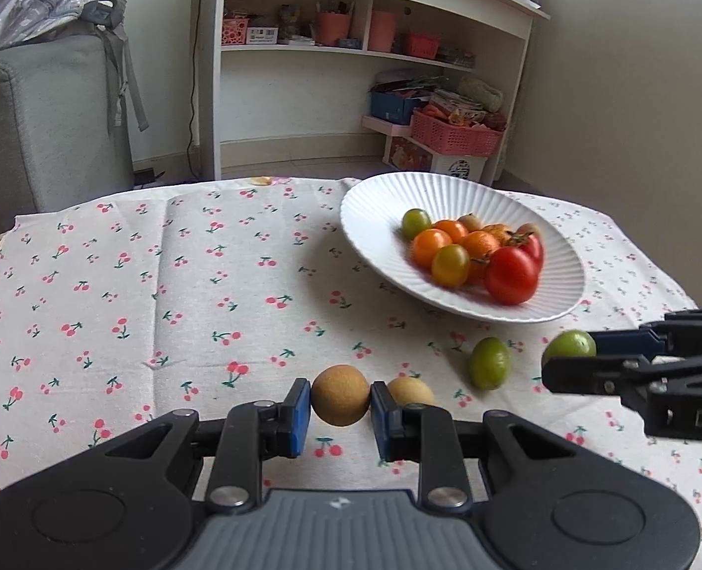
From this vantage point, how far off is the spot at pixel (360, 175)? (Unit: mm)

approximately 1289mm

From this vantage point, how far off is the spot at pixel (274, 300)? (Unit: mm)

approximately 249mm

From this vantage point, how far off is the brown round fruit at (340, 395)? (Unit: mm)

approximately 138mm

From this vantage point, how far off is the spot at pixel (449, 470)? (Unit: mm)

approximately 67mm

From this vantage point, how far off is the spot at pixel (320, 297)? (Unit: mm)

approximately 257mm

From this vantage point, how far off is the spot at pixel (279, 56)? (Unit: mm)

approximately 1058mm

